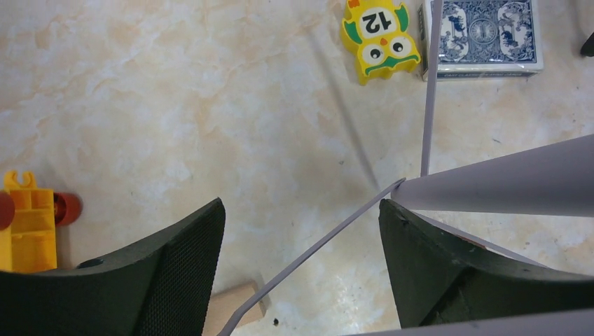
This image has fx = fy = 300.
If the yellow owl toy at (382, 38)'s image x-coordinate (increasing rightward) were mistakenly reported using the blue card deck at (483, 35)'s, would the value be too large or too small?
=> too large
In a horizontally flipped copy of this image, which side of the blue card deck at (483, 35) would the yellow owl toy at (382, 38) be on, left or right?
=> right
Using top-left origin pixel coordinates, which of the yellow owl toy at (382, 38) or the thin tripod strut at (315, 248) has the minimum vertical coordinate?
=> the yellow owl toy
